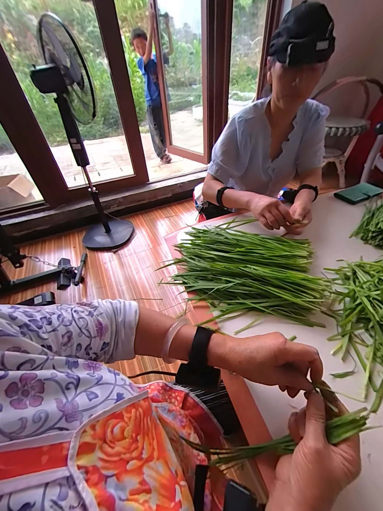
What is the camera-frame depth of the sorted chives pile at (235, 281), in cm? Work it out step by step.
Edge pixels: (166, 282), (330, 288)
Actual size across the view ≈ 40.1 cm
Apparent size = √((330 − 166)² + (288 − 282)²) = 164 px
Focal length ≈ 210 px
Distance = focal length × actual size / apparent size = 210 × 40.1 / 164 = 51.3 cm
